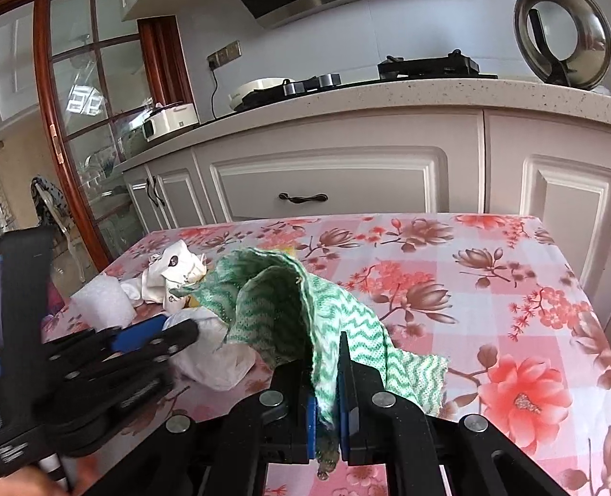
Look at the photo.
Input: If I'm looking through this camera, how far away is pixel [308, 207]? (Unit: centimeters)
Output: 63.4 cm.
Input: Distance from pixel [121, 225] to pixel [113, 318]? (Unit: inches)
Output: 55.7 in.
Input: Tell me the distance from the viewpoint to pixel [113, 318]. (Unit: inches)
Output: 11.9 in.
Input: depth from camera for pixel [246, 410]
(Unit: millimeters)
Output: 71 mm.
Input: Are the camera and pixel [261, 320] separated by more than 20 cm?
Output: No.
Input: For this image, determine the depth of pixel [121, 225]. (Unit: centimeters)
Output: 144.3 cm.
